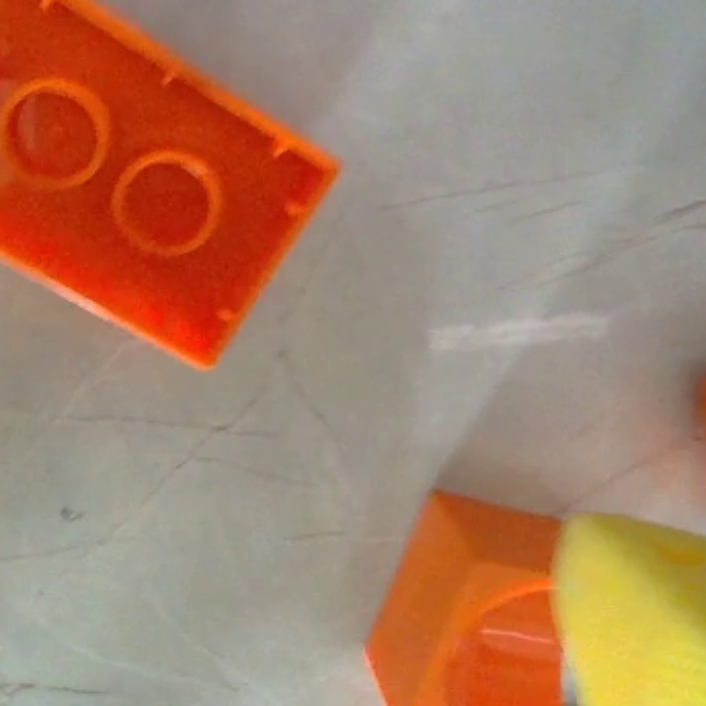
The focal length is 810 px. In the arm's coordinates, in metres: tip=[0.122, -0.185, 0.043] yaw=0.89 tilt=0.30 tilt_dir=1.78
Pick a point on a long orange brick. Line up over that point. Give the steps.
Long orange brick: pixel (33, 138)
Spot straight below the gripper: (227, 443)
Offset right in the picture ≈ -0.024 m
Offset up in the picture ≈ 0.047 m
Picture right, in the arm's axes = (cos(yaw), sin(yaw)) = (cos(0.89), sin(0.89)) = (0.629, 0.777)
Picture up, in the arm's axes = (-sin(yaw), cos(yaw)) = (-0.777, 0.629)
Move = offset right × picture right + offset up × picture up = -0.024 × (0.629, 0.777) + 0.047 × (-0.777, 0.629) = (-0.052, 0.011) m
Target = tip + move = (0.122, -0.185) + (-0.052, 0.011) = (0.070, -0.174) m
Distance to move = √((-0.052)² + 0.011²) = 0.053 m
Lined up before the move (within 0.02 m)? 0.053 ≥ 0.02, so no
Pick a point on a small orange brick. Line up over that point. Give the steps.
Small orange brick: pixel (468, 651)
Spot straight below the gripper: (227, 443)
Offset right in the picture ≈ 0.034 m
Offset up in the picture ≈ -0.031 m
Picture right, in the arm's axes = (cos(yaw), sin(yaw)) = (cos(0.89), sin(0.89)) = (0.629, 0.777)
Picture up, in the arm's axes = (-sin(yaw), cos(yaw)) = (-0.777, 0.629)
Move = offset right × picture right + offset up × picture up = 0.034 × (0.629, 0.777) + (-0.031) × (-0.777, 0.629) = (0.045, 0.007) m
Target = tip + move = (0.122, -0.185) + (0.045, 0.007) = (0.167, -0.178) m
Distance to move = √(0.045² + 0.007²) = 0.046 m
Lined up before the move (within 0.02 m)? 0.046 ≥ 0.02, so no
